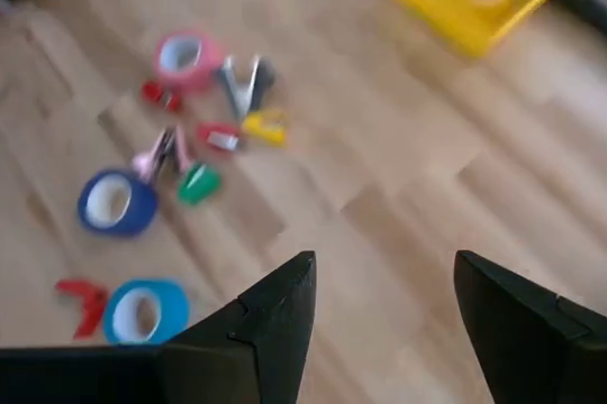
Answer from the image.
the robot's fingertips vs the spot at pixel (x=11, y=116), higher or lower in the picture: lower
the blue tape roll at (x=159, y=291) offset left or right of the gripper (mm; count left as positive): 176
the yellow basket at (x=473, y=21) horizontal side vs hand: right
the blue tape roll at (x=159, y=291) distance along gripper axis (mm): 160
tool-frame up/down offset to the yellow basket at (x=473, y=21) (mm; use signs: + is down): -89
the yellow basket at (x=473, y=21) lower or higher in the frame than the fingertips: higher
